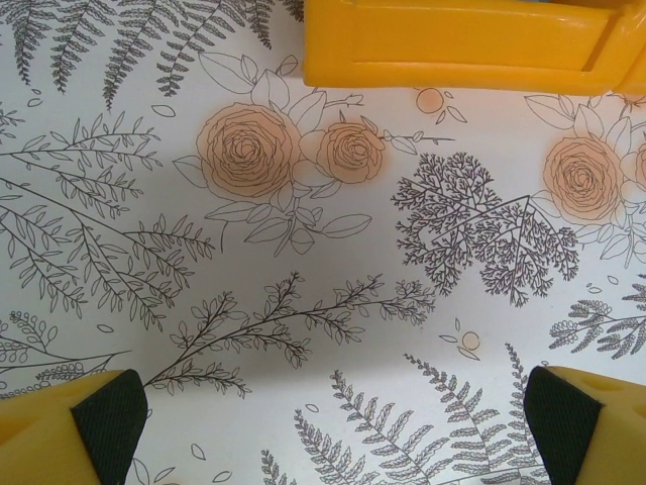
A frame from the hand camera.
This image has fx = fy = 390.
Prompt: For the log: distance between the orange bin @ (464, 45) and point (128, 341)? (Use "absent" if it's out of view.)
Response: Around 156 mm

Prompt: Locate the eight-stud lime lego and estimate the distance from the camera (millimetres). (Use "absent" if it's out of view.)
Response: absent

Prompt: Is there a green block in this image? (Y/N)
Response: N

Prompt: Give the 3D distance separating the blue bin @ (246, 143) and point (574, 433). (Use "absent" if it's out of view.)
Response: absent

